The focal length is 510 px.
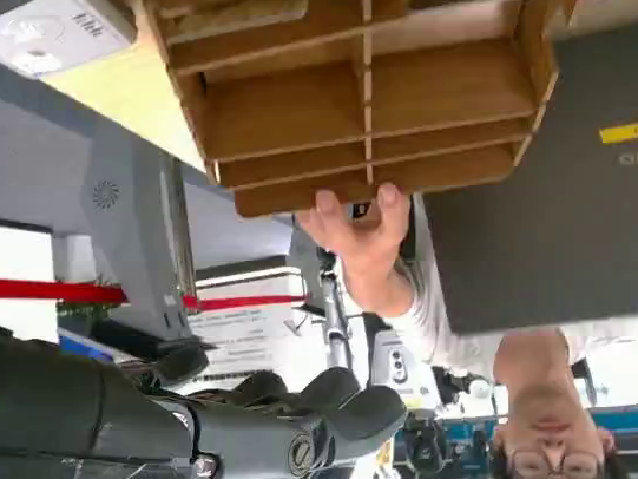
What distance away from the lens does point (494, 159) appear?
380 mm

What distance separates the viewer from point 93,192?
5.003 ft

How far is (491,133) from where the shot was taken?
352 millimetres

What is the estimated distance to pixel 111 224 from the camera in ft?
4.947

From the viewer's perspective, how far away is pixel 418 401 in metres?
2.149

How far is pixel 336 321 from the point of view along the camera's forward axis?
94.48 inches
